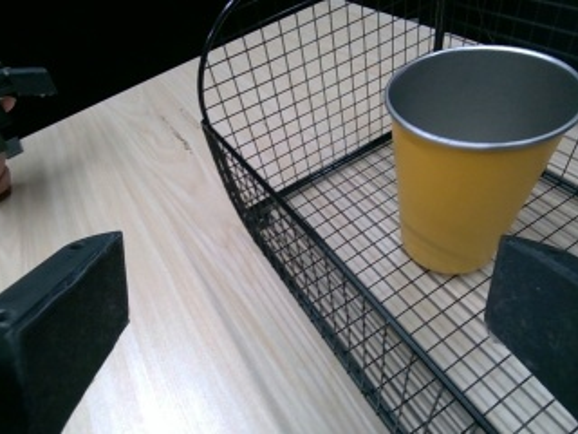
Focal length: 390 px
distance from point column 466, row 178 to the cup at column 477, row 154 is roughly 15 millimeters
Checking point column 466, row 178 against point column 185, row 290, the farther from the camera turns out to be point column 185, row 290.
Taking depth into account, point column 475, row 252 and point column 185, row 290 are 196 millimeters apart.
